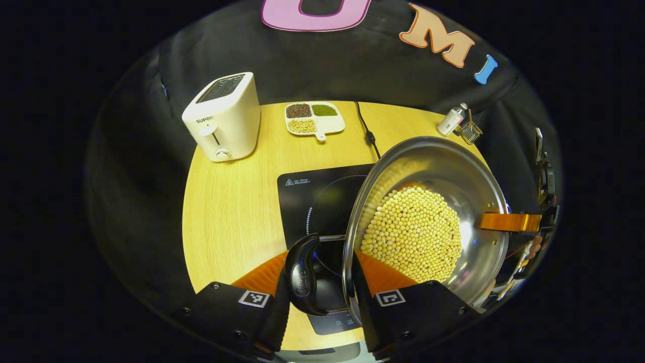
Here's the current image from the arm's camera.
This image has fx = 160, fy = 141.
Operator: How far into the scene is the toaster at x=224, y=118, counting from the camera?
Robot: 21.6 cm or so.
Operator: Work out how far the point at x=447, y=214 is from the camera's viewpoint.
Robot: The camera is 18.5 cm from the point at x=447, y=214.
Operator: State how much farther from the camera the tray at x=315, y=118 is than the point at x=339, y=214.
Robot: By about 15.2 cm.
